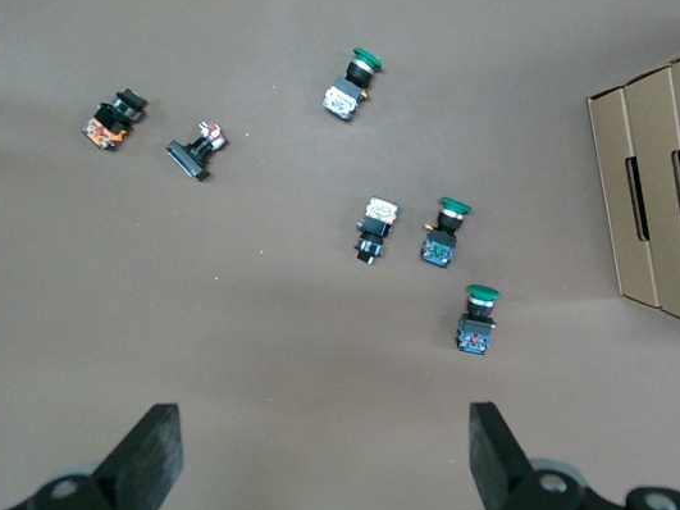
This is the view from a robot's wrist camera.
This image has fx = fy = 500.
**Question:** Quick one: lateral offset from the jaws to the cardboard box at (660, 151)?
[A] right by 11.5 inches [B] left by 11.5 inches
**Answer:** [A] right by 11.5 inches

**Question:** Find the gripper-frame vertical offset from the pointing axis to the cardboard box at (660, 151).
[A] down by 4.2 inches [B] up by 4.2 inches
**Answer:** [B] up by 4.2 inches

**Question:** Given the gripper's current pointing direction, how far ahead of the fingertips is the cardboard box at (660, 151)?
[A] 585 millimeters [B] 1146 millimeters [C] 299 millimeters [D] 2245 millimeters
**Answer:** [C] 299 millimeters

